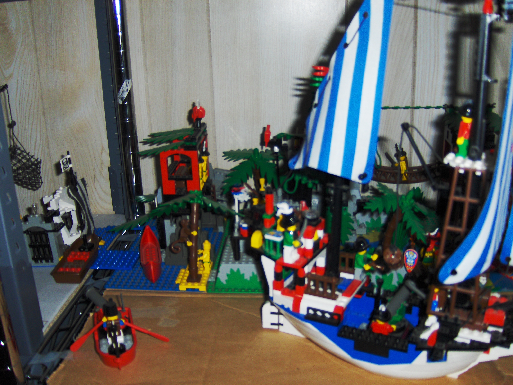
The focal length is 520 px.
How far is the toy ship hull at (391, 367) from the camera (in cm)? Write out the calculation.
Endpoints: (276, 305), (479, 354)
Real size ≈ 20.4 cm
Apparent size = √((479 − 276)² + (354 − 305)²) = 209 px
Distance from the camera = focal length × real size ÷ apparent size = 520 × 20.4 ÷ 209 = 50.8 cm
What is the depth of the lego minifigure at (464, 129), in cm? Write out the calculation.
Endpoints: (468, 102), (463, 157)
Real size ≈ 4.4 cm
Apparent size = √((468 − 463)² + (157 − 102)²) = 55 px
Distance from the camera = focal length × real size ÷ apparent size = 520 × 4.4 ÷ 55 = 41.6 cm
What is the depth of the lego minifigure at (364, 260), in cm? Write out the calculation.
Endpoints: (362, 236), (361, 279)
Real size ≈ 3.8 cm
Apparent size = √((362 − 361)² + (279 − 236)²) = 43 px
Distance from the camera = focal length × real size ÷ apparent size = 520 × 3.8 ÷ 43 = 46.0 cm
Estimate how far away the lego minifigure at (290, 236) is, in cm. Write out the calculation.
Endpoints: (283, 201), (292, 263)
Real size ≈ 5.5 cm
Apparent size = √((292 − 283)² + (263 − 201)²) = 63 px
Distance from the camera = focal length × real size ÷ apparent size = 520 × 5.5 ÷ 63 = 45.4 cm
